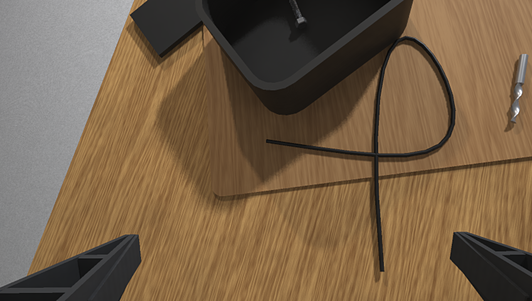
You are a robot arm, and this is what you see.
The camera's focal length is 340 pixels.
**The bolt at pixel (297,14) within 200 mm of the fingers' ends? (yes/no)**
no

**whats the distance gripper tips -> the bin at pixel (294,47)**
341 mm

**You're trying to reach the drill bit at pixel (519,85). Move left or right?**
right

**How much should the claw move across and up or down to aim at the tile at pixel (167,22)?**
left by 136 mm / up by 104 mm

**Where does the point at (366,265) sit, left or right, with respect to the gripper?**
right

**In the robot's wrist image, does the tool tip move up or down to aim at the drill bit at pixel (519,85)?**
up

**How far in front of the tool tip does the tile at pixel (167,22) sit along the tool axis, ignoring sideways offset?**
392 mm

